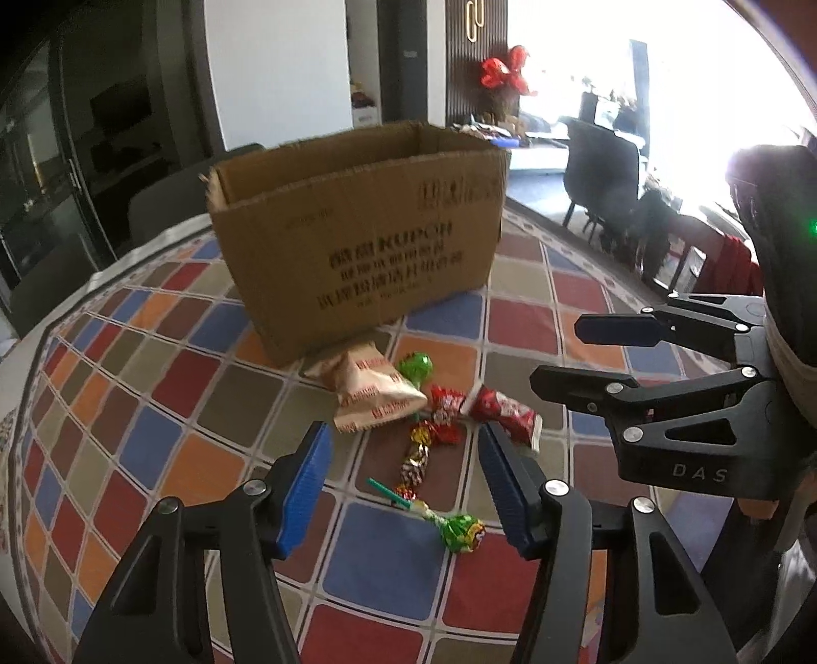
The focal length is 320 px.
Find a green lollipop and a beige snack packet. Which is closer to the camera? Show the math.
Green lollipop: pixel (415, 367), depth ≈ 23.2 cm
Beige snack packet: pixel (373, 393), depth ≈ 20.2 cm
Depths: 20.2 < 23.2
Closer: beige snack packet
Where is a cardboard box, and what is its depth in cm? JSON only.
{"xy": [347, 231], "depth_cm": 19.9}
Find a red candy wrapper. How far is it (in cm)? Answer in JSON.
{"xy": [483, 404], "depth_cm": 21.3}
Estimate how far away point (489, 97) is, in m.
2.017
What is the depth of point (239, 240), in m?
0.163
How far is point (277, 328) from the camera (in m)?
0.226
